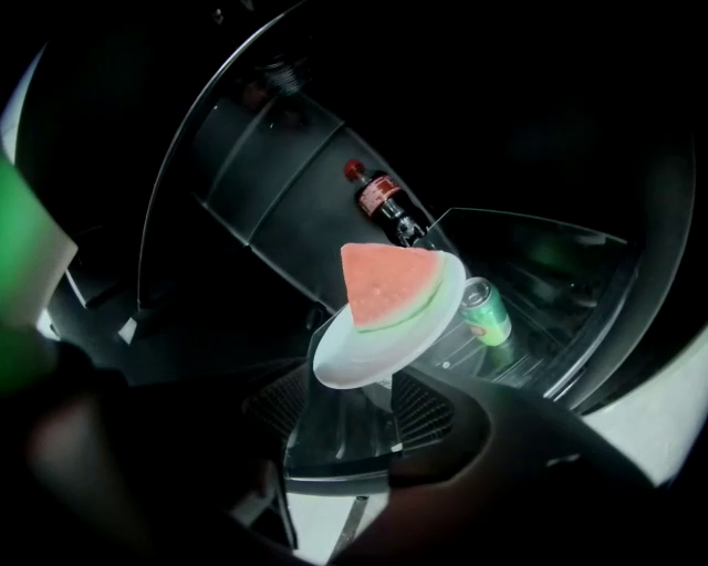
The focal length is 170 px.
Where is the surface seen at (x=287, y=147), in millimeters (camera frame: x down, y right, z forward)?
(-211, -105, 212)

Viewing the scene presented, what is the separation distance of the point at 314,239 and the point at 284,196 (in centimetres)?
8.8

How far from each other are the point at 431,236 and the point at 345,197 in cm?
14.4

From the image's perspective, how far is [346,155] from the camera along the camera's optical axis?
0.222 meters

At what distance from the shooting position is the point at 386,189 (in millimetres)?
199

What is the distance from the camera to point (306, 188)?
0.242 m

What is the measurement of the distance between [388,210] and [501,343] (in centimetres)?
25.7

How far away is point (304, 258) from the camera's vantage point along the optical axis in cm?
29.0

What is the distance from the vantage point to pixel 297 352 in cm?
22.9

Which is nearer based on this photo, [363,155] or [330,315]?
[363,155]

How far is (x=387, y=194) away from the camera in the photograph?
0.654 ft

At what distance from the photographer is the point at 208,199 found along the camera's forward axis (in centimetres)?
23.5

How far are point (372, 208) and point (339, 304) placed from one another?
19.3 cm

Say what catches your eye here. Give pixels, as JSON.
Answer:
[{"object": "fridge shelf", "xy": [337, 440]}]

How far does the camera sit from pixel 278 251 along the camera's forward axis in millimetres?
284

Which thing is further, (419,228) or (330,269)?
(330,269)

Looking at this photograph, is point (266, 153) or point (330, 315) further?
point (330, 315)

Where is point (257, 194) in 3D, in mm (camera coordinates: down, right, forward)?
(-146, -163, 241)
